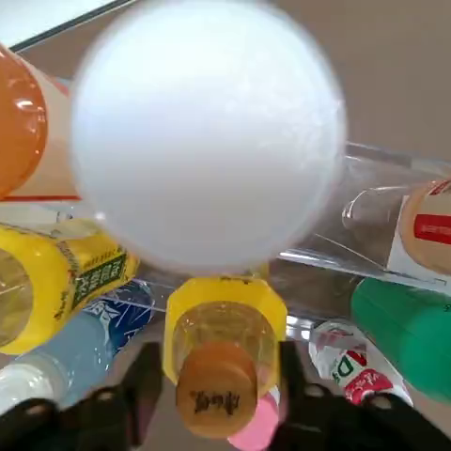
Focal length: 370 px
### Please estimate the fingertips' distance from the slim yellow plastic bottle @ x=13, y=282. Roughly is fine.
Looks like 4 inches.

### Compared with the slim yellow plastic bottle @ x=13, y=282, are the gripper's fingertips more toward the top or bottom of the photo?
The gripper's fingertips are closer to the bottom edge than the slim yellow plastic bottle @ x=13, y=282.

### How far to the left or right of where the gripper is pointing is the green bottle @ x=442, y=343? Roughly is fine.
Looks like 5 inches right.

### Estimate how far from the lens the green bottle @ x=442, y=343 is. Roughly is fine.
8 inches or so.

